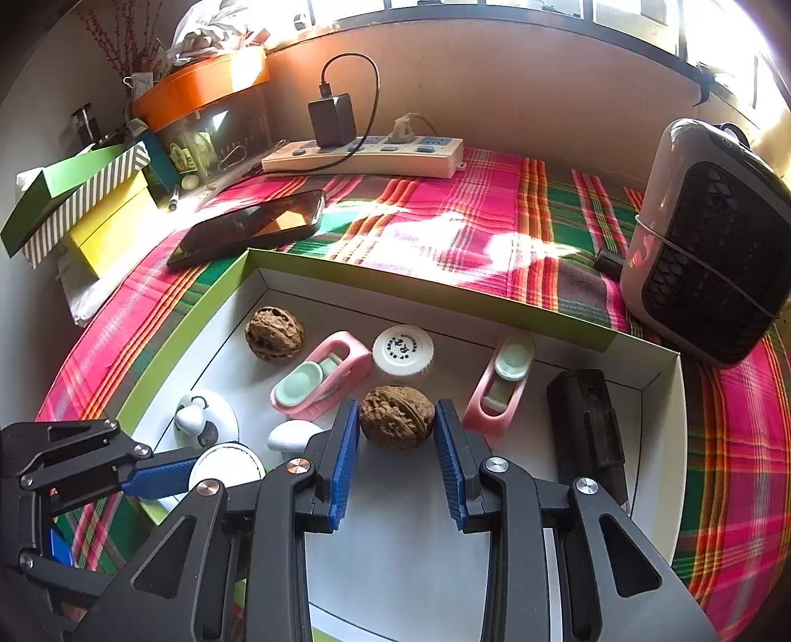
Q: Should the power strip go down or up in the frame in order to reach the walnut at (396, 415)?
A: down
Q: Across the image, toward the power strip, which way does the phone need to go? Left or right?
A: right
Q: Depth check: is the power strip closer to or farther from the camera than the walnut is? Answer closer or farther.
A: farther
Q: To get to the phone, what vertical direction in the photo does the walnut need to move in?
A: up
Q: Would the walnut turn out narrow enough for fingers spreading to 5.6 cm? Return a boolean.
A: true
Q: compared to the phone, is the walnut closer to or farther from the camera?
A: closer
